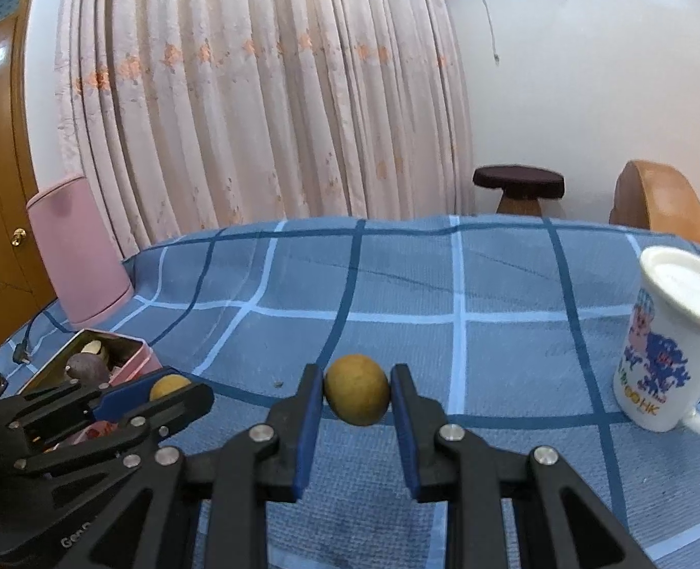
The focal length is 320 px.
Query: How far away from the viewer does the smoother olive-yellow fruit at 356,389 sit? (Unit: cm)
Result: It's roughly 10.9 centimeters from the lens.
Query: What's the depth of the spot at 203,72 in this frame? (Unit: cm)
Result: I'd say 88.5 centimeters.
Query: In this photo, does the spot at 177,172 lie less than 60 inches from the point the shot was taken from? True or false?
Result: true
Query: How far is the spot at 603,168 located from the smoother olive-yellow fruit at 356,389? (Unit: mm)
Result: Around 2475 millimeters.
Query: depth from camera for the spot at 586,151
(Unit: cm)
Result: About 161.2 centimeters.
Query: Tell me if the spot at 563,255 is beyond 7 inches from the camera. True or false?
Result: true
